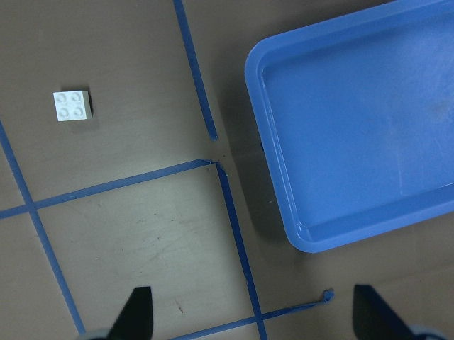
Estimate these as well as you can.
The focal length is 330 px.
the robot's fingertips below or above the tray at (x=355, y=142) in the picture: Below.
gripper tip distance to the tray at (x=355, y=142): 12.4 inches.
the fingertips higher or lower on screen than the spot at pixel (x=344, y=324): Higher.
